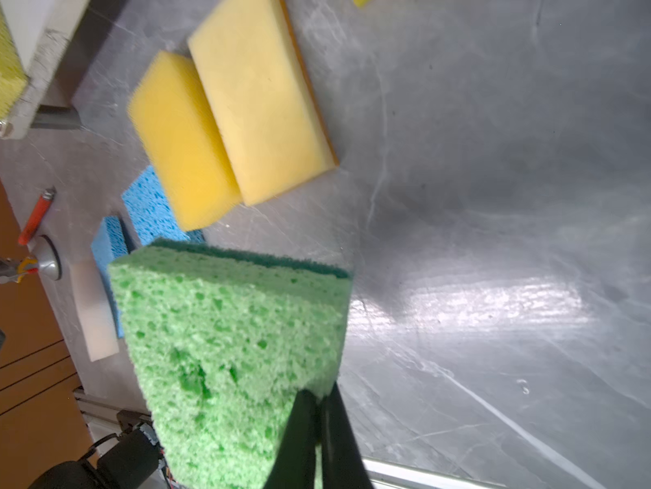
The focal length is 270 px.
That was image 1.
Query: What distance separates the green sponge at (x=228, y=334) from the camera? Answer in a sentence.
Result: The camera depth at the green sponge at (x=228, y=334) is 80 mm.
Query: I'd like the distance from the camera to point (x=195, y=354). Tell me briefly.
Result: The camera is separated from point (x=195, y=354) by 85 mm.
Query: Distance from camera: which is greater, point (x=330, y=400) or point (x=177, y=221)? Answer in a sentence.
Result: When point (x=330, y=400) and point (x=177, y=221) are compared by camera distance, the farther is point (x=177, y=221).
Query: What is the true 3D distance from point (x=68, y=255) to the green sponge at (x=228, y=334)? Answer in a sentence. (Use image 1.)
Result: The distance of point (x=68, y=255) from the green sponge at (x=228, y=334) is about 505 mm.
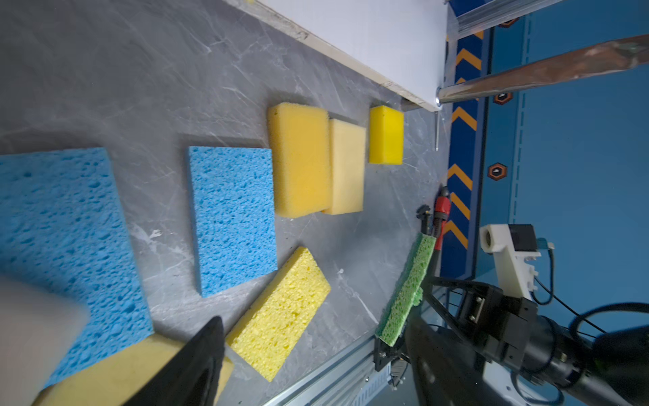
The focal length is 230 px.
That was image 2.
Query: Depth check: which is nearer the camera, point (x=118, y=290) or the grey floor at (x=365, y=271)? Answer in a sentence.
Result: Measured from the camera, the closer of point (x=118, y=290) and the grey floor at (x=365, y=271) is point (x=118, y=290).
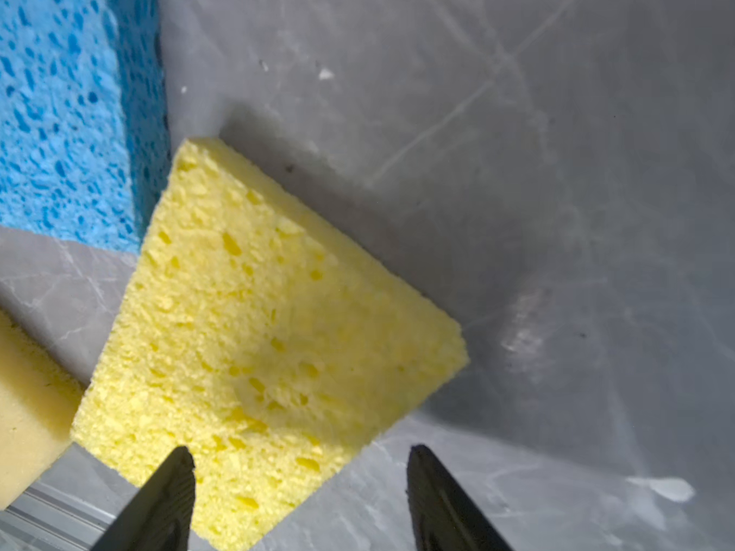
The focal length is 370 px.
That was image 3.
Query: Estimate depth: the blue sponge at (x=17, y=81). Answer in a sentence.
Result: Relative to the camera, the blue sponge at (x=17, y=81) sits at a depth of 69 mm.
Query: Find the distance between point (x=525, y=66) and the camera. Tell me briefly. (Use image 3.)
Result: Point (x=525, y=66) is at a depth of 75 mm.
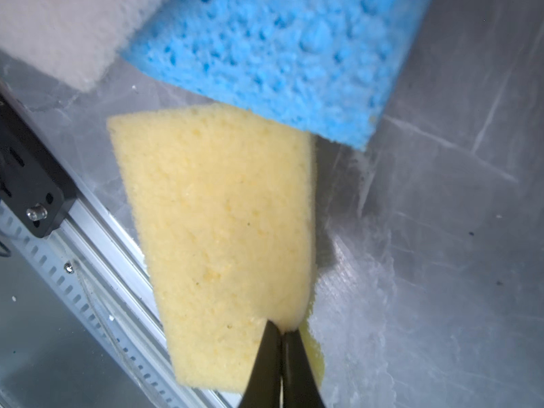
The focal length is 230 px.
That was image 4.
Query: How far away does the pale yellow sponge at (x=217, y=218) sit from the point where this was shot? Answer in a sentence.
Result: The depth of the pale yellow sponge at (x=217, y=218) is 81 mm.
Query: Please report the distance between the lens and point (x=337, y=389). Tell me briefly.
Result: Along the camera's viewing axis, point (x=337, y=389) is 161 mm out.
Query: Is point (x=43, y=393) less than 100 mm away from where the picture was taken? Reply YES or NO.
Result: NO
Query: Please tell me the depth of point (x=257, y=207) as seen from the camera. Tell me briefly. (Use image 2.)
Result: Point (x=257, y=207) lies at roughly 224 mm from the camera.
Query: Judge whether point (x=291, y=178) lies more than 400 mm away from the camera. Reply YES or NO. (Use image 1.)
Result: NO
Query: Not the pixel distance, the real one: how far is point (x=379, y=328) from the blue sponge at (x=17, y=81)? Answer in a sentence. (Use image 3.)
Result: The estimated distance from the blue sponge at (x=17, y=81) to point (x=379, y=328) is 99 mm.
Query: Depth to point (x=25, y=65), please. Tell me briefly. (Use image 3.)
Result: The image puts point (x=25, y=65) at a depth of 68 mm.
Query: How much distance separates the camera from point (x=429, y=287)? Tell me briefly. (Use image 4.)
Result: Point (x=429, y=287) lies at roughly 116 mm from the camera.
